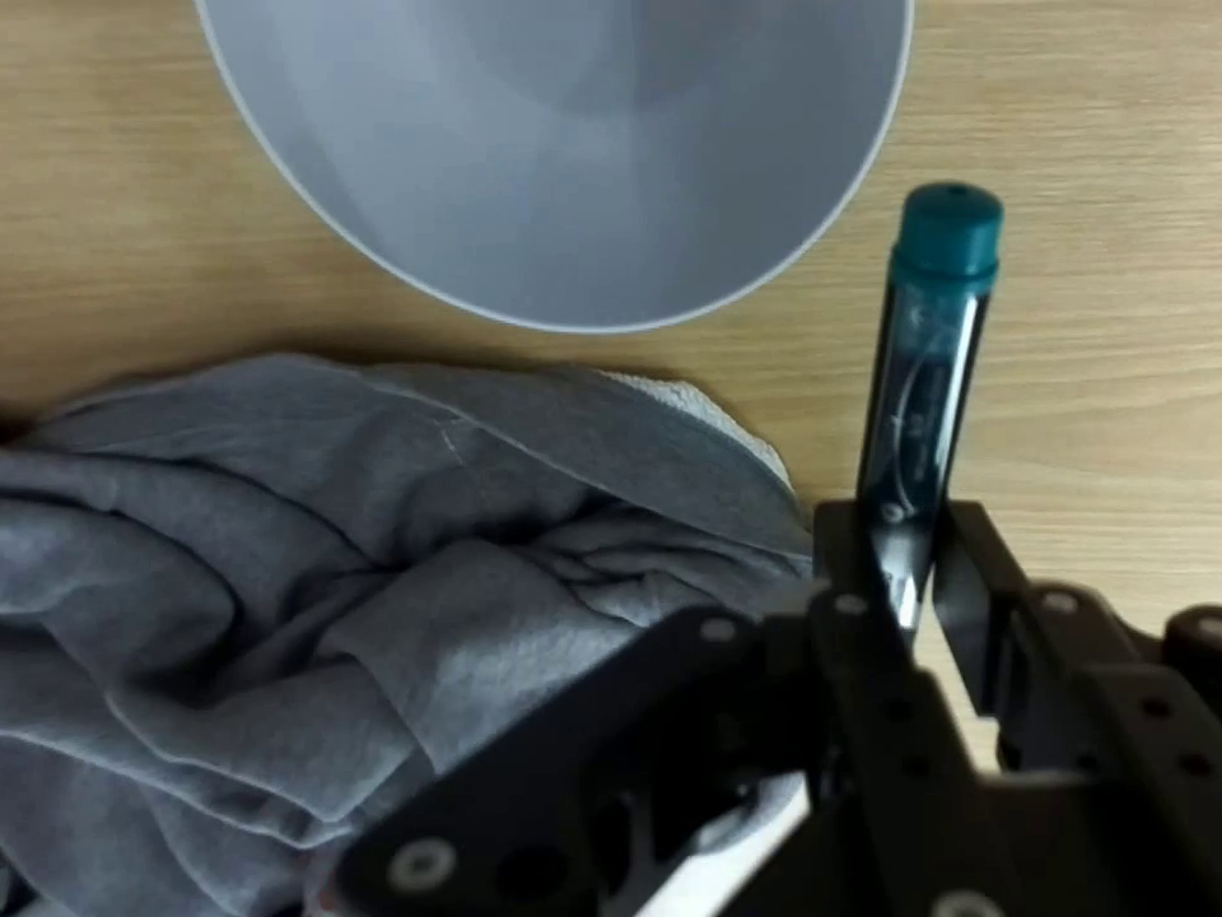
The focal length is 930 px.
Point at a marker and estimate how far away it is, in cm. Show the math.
Location: (924, 395)
Opposite edges: (870, 397), (961, 417)
Size in the image = √((961 − 870)² + (417 − 397)²) = 93 px
True size ≈ 1.4 cm
Depth = focal length × true size / size in the image = 930 × 1.4 / 93 = 14.0 cm
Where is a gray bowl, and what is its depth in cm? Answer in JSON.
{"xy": [606, 191], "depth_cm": 28.7}
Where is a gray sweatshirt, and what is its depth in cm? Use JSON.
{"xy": [415, 575], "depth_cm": 37.2}
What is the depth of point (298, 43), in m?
0.245
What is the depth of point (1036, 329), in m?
0.354
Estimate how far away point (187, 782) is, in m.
0.399
